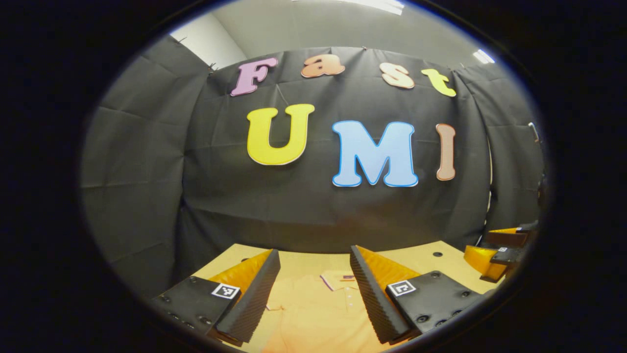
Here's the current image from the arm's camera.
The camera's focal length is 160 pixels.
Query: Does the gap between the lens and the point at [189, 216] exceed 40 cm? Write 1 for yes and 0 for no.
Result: 1
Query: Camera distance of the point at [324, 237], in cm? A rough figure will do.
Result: about 69 cm
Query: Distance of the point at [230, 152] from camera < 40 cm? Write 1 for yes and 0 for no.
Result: 0
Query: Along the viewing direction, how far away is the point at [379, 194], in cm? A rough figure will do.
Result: about 68 cm
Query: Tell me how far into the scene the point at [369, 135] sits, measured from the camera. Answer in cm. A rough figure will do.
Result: about 68 cm
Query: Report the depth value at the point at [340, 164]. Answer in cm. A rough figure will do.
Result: about 69 cm
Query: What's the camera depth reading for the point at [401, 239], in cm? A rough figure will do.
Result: about 67 cm
